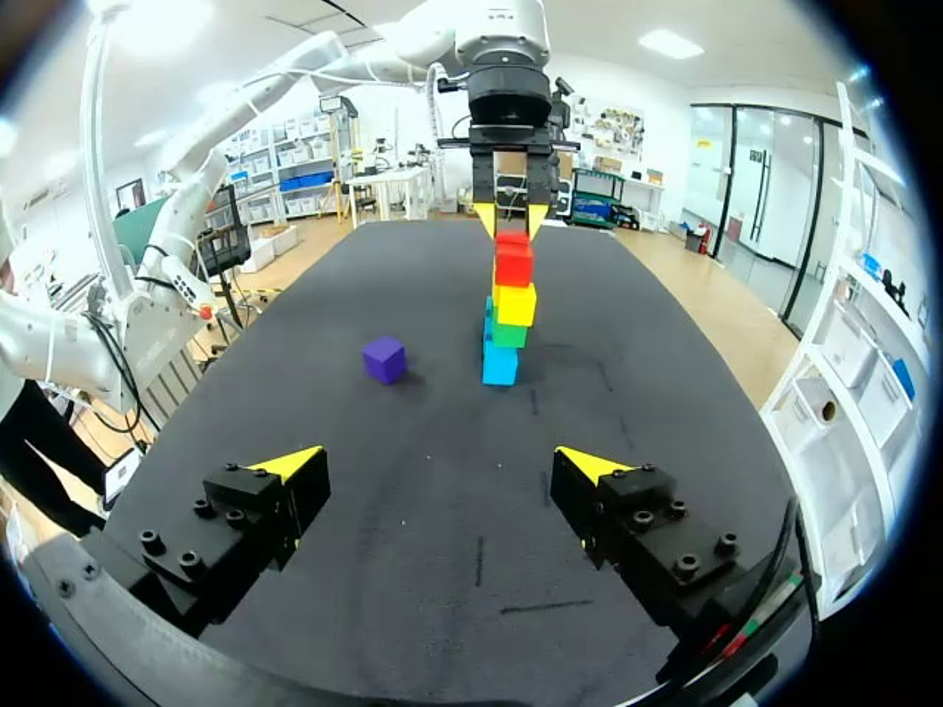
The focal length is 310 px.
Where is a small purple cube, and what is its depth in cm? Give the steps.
Location: (385, 354)
Opposite edges: (380, 337), (391, 383)
Size in the image = √((391 - 380)² + (383 - 337)²) = 47 px
Actual size ≈ 4.6 cm
Depth = focal length · actual size / size in the image = 310 · 4.6 / 47 = 30.3 cm
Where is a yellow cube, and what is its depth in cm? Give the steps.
Location: (516, 302)
Opposite edges: (495, 304), (535, 304)
Size in the image = 535 - 495 = 40 px
Actual size ≈ 3.4 cm
Depth = focal length · actual size / size in the image = 310 · 3.4 / 40 = 26.4 cm
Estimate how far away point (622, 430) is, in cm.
24.1
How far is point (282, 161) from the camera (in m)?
3.687
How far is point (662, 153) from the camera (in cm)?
341.6
